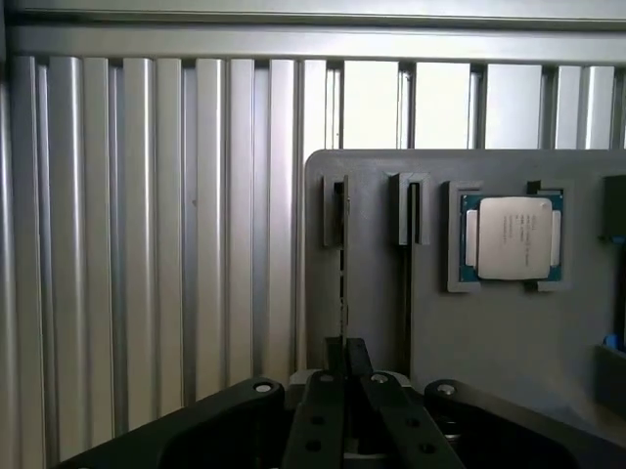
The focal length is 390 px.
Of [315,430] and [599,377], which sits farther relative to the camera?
[599,377]

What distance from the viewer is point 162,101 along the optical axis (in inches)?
8.29

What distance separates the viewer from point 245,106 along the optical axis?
0.694ft

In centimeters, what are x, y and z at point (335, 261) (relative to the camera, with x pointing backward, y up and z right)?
(-21.1, -1.2, 1.3)

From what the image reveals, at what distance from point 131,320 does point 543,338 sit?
0.757 ft

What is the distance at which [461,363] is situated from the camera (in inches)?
8.36

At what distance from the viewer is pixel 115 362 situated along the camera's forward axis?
0.721 ft

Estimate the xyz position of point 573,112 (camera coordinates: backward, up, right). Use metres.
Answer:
(-0.213, 0.071, 0.146)

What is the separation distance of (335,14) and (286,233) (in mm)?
122

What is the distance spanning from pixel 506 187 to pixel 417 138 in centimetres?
5.5

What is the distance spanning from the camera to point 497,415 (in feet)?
0.29

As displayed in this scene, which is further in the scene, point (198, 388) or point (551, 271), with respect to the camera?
point (198, 388)

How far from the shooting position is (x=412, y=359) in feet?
0.68

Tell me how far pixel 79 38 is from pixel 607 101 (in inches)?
11.58

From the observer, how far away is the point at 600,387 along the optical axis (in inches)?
8.22

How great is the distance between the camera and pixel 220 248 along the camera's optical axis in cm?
21.5

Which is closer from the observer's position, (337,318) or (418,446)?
(418,446)
